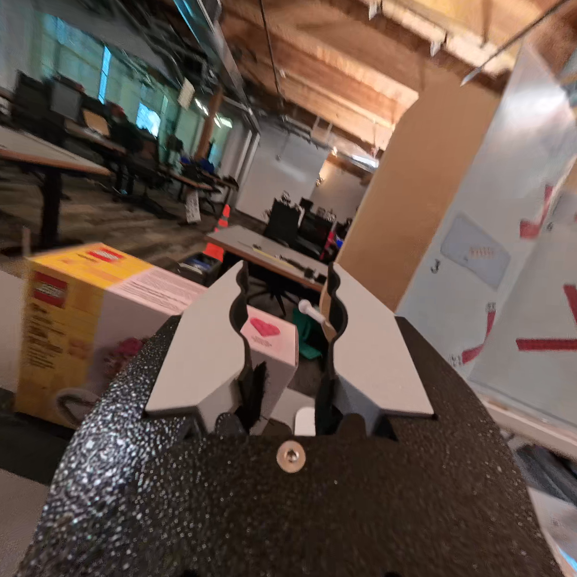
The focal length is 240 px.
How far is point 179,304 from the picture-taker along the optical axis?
0.593 feet

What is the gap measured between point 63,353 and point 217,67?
6.07m

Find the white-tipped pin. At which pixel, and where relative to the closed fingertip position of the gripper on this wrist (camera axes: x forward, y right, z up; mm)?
(307, 309), offset (68, 17, -34)

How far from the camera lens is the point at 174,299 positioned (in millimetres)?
183

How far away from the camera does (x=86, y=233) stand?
7.567ft

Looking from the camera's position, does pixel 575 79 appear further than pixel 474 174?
Yes

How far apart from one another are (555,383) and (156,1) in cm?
697.2

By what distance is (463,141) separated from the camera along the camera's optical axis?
17.6cm

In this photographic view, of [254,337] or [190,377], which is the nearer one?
[190,377]

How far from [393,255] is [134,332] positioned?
197mm

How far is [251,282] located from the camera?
2.74 meters

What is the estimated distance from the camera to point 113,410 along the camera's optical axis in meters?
0.06

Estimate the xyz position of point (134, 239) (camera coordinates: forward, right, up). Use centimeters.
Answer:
(264.1, -167.7, 53.6)

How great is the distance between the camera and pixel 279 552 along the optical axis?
0.126 ft

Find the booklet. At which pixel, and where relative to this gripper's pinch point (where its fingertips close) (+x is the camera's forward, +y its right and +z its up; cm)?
[499,249], offset (1.7, 14.7, 1.2)

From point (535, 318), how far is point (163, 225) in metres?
3.99

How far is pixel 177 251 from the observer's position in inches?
113.14

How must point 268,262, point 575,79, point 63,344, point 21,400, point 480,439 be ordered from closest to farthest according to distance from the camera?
point 480,439 < point 63,344 < point 21,400 < point 268,262 < point 575,79

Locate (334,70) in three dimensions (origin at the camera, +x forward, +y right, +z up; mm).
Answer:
(4370, 822, 3941)
